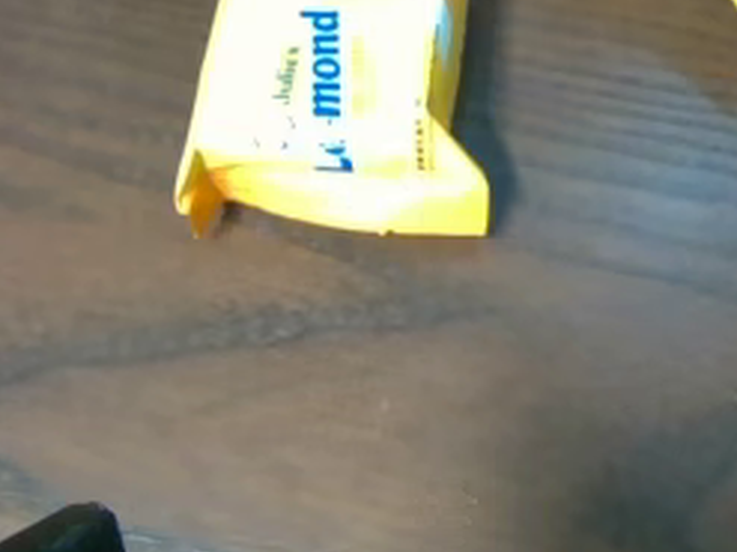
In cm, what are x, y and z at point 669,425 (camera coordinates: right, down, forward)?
(5.7, 2.9, 17.8)

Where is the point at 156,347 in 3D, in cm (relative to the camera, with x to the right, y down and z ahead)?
(-4.0, 1.4, 20.4)

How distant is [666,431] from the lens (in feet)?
0.582

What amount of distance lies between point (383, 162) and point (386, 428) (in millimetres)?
51

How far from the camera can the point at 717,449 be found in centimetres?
17.4

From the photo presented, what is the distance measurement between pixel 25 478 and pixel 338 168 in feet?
0.266

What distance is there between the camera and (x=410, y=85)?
190mm

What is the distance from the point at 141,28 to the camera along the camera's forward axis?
239 mm

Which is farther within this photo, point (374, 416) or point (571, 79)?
point (571, 79)

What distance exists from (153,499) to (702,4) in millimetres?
157

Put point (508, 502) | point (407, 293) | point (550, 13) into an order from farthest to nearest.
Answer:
1. point (550, 13)
2. point (407, 293)
3. point (508, 502)

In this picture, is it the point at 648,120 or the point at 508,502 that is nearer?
the point at 508,502

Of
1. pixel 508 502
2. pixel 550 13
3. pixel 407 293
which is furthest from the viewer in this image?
pixel 550 13

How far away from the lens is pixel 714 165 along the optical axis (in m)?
0.198

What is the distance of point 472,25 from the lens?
224 millimetres

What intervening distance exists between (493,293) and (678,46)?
74 millimetres

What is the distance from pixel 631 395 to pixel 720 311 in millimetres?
25

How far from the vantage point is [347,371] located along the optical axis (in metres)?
0.195

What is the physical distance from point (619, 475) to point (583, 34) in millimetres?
102

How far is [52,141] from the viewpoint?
0.754 feet

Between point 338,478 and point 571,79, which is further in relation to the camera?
point 571,79

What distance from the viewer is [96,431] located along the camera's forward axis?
20.0cm

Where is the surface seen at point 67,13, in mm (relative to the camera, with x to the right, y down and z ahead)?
(-69, -62, 244)
